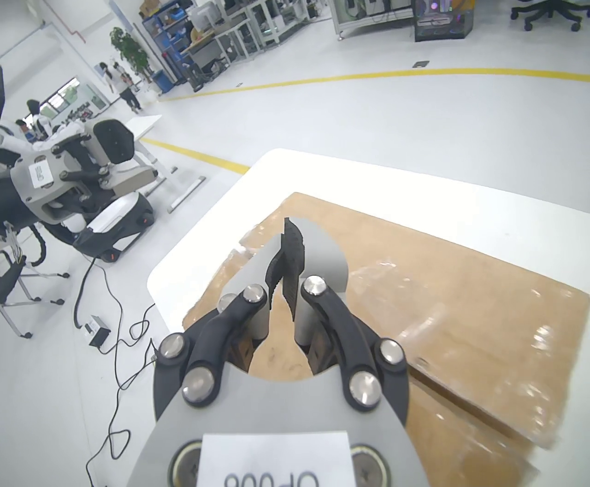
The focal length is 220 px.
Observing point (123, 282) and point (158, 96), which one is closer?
point (123, 282)

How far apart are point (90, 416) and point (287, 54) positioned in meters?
4.604

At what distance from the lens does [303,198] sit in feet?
1.029

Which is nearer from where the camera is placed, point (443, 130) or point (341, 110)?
point (443, 130)

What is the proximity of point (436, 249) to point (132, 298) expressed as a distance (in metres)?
1.884

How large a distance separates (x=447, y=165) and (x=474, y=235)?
1.046 metres

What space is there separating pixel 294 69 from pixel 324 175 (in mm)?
3069

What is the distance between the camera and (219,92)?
11.664 feet

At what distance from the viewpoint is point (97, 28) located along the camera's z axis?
4114mm

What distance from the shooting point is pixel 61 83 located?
13.660 feet

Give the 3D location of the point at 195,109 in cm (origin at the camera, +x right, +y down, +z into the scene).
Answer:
(-149.3, -206.2, 357.3)

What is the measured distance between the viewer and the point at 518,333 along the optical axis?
14.1cm

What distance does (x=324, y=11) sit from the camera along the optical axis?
399.9 cm

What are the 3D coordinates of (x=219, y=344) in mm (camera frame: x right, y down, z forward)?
(-20, 33, 67)

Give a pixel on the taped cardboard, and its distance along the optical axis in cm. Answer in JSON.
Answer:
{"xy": [414, 300], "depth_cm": 18.2}

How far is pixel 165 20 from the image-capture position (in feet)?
13.299

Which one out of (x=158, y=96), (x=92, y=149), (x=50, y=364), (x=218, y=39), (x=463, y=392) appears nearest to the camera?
(x=463, y=392)

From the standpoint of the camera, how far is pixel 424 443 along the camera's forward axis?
0.132m
